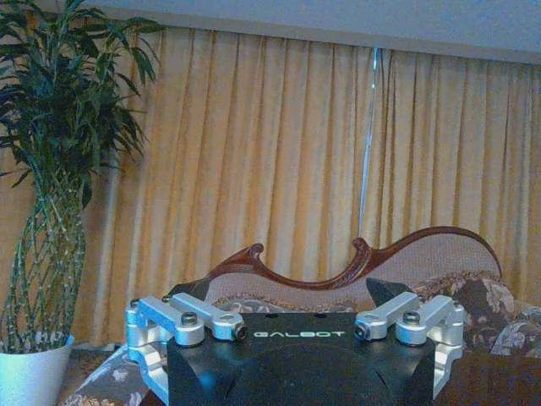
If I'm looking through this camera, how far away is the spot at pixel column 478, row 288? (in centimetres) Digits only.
152.7
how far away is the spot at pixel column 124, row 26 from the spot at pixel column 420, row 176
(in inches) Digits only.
81.6
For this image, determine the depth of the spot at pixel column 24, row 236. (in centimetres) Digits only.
152.9
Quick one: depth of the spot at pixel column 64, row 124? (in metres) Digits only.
1.558
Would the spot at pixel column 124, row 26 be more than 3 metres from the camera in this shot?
no
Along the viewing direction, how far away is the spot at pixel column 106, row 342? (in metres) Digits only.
2.258
